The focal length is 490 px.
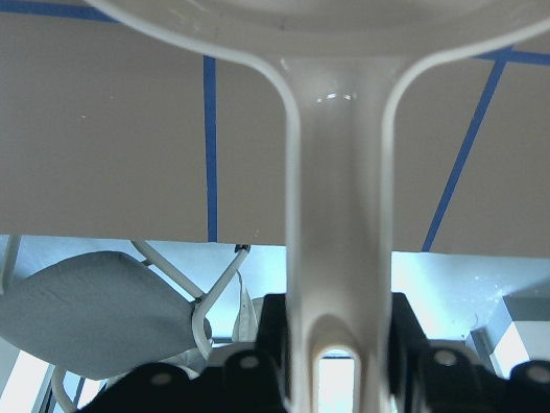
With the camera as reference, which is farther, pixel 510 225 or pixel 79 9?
pixel 510 225

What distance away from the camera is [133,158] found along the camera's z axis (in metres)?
0.458

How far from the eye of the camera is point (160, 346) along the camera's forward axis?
4.525 feet

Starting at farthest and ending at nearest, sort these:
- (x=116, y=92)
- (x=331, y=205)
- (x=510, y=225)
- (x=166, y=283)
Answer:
(x=166, y=283) > (x=510, y=225) > (x=116, y=92) > (x=331, y=205)

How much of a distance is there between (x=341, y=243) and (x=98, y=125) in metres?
0.346

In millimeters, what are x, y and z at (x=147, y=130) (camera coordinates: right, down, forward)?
(-112, -67, 438)

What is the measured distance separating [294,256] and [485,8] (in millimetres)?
123

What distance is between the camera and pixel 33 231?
520mm

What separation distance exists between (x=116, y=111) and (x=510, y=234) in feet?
1.420

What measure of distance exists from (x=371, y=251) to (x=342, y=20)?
0.096 m

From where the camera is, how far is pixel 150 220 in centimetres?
51.2

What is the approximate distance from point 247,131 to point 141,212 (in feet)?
0.481

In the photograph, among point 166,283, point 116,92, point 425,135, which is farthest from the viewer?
point 166,283

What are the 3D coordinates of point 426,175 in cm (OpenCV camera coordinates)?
(15.1, -3.1, 48.1)

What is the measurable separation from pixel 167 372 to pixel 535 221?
1.717 feet

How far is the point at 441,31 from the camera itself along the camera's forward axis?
177 mm

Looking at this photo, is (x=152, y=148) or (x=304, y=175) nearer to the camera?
(x=304, y=175)

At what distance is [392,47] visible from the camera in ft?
0.534

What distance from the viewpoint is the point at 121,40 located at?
0.380 metres

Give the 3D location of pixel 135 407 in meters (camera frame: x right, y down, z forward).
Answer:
(-0.027, 0.039, 0.096)

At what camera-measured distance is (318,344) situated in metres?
0.145

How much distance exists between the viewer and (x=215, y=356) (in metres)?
0.117

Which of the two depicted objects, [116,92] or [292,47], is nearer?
[292,47]
